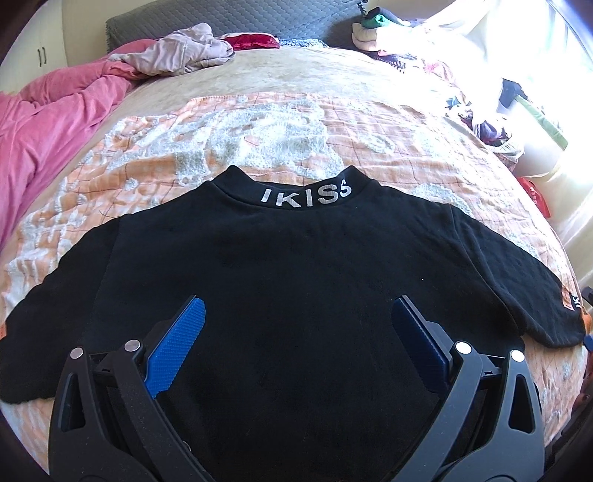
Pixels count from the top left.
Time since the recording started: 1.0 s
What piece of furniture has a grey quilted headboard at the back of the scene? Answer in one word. Bed
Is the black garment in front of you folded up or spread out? The black garment is spread out flat.
depth of the spot at column 157, row 333
Reply in plain English. 7.5 centimeters, roughly.
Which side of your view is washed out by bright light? The right side, especially toward the top, is washed out by bright light.
Could you estimate how far the spot at column 409, row 172 is from the camera? Reply in plain English. Around 28.5 centimeters.
what depth is the spot at column 372, row 404 at
Reply in plain English. Looks like 11.7 centimeters.
Judging by depth only, is the spot at column 361, row 341 nearer to the viewer than the small black sweatshirt at column 282, row 267? Yes
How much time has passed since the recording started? 1.0 s has passed since the recording started.
